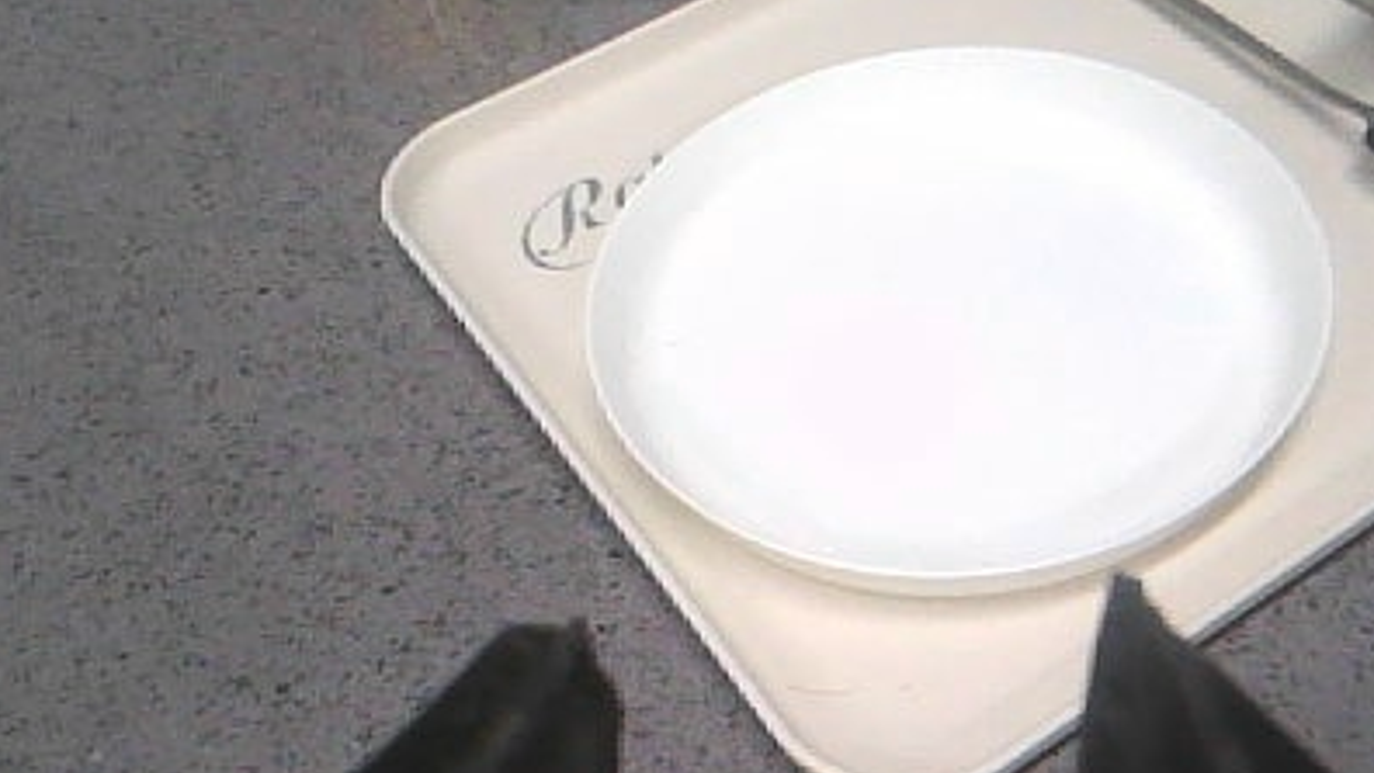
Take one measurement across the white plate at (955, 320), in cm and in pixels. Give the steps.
True size ≈ 18.1 cm
Edge pixels: (588, 320), (1330, 320)
Size in pixels = 1330 − 588 = 742 px
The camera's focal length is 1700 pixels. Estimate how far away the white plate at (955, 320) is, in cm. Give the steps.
Depth = focal length × true size / size in pixels = 1700 × 18.1 / 742 = 41.5 cm
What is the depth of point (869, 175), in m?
0.472
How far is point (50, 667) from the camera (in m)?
0.394
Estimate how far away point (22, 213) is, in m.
0.511
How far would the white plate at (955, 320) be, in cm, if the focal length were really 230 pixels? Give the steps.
Depth = focal length × true size / size in pixels = 230 × 18.1 / 742 = 5.6 cm
